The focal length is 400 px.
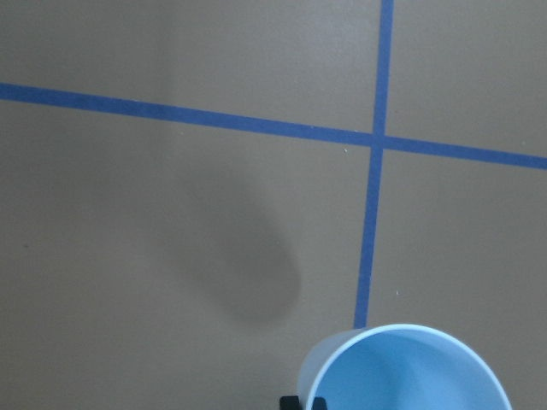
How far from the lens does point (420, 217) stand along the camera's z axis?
30.2 cm

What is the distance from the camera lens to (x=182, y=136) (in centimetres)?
26.3

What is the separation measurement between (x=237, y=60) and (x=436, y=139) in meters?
0.161

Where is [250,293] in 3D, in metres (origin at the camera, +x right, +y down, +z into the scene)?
(-0.016, 0.060, 0.275)

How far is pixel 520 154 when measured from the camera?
32.1cm

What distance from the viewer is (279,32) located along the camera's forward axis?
0.905ft

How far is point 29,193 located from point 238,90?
147mm

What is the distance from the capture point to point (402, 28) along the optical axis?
0.971 ft

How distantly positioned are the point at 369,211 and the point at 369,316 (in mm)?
78

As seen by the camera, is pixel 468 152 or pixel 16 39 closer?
pixel 16 39

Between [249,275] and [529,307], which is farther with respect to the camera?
[529,307]

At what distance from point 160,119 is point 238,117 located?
5.1 centimetres

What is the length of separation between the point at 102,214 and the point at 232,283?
0.314 feet

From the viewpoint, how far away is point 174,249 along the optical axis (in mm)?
264

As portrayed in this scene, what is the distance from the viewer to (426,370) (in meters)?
0.213

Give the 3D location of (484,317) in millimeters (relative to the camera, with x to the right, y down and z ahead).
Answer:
(168, 89, 317)

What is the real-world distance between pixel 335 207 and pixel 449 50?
0.498 feet

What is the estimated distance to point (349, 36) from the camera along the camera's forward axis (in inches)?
11.30

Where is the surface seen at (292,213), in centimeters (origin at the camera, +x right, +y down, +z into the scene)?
(1.4, 0.5, 28.1)

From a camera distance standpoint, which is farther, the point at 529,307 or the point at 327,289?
the point at 529,307

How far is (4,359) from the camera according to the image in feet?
0.796
